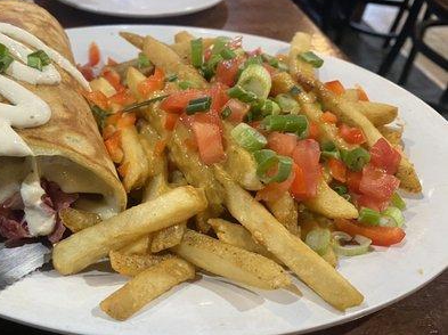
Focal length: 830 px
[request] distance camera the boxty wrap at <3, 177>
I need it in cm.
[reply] Its depth is about 37.8cm.
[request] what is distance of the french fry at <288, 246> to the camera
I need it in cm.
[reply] It's about 36.0cm away.
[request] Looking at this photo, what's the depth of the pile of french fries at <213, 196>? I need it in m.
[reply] I'd say 0.389m.
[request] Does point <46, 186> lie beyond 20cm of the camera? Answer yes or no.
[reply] Yes.
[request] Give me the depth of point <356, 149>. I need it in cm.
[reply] 41.2cm or so.
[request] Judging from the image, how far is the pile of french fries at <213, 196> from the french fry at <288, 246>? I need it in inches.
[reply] Just about 1.8in.
